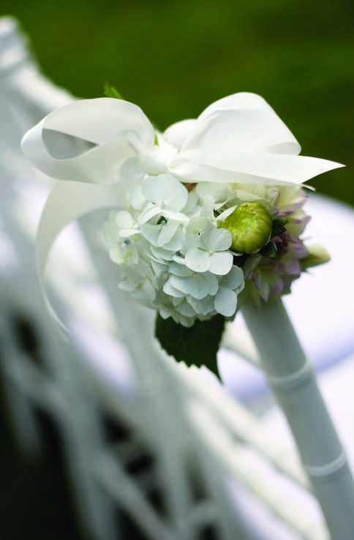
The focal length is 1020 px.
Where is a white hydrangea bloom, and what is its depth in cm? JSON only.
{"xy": [173, 247], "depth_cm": 60.0}
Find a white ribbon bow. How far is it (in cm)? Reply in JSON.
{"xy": [177, 154], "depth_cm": 64.1}
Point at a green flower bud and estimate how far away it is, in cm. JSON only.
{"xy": [249, 227], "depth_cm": 59.7}
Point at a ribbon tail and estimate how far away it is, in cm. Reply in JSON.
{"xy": [66, 213], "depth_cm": 68.7}
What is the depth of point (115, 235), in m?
0.642
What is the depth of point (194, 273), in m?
0.607
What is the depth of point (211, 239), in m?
0.599
